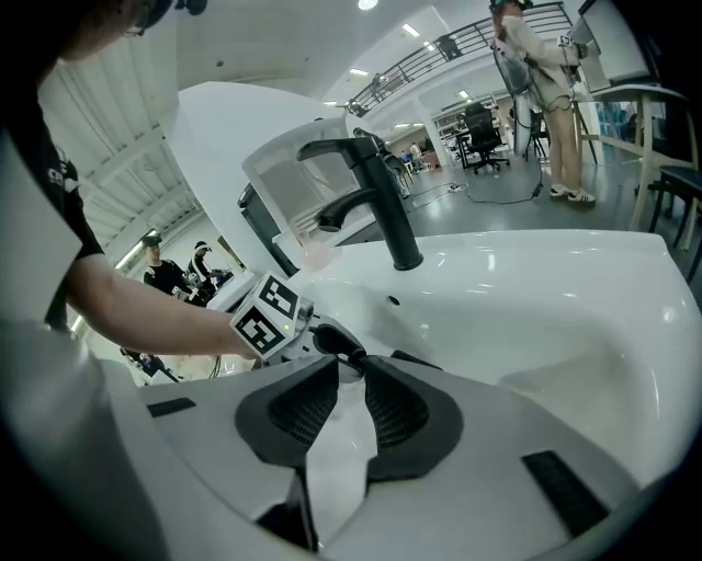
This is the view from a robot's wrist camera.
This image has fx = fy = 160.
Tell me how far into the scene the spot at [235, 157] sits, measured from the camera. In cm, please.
175
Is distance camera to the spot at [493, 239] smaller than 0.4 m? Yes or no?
Yes
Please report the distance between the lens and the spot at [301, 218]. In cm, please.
67
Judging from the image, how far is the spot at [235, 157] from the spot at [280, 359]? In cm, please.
281
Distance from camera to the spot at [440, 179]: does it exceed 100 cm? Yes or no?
Yes
